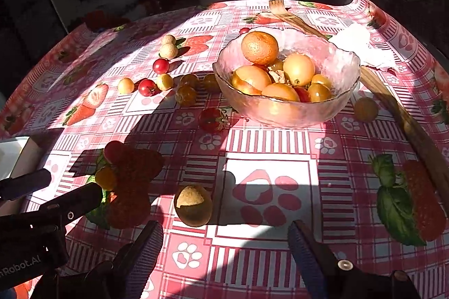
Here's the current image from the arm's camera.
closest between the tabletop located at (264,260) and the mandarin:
The tabletop
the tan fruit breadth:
2.4 cm
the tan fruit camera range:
12.6 cm
